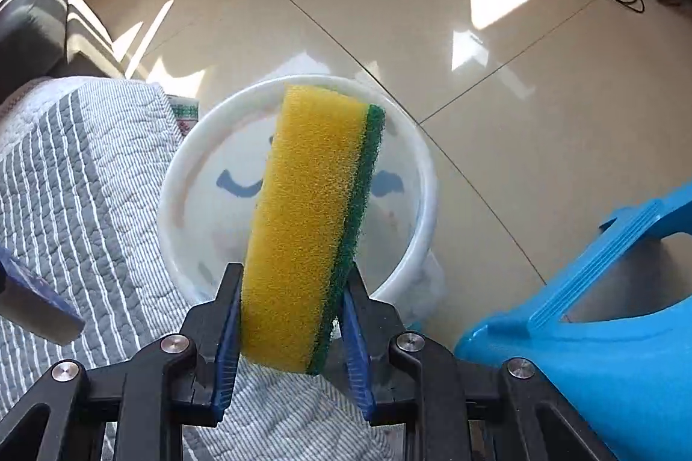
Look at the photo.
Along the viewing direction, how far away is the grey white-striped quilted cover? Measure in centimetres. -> About 35.8 centimeters
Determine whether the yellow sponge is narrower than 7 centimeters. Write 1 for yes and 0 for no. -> 1
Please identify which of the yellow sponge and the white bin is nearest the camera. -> The yellow sponge
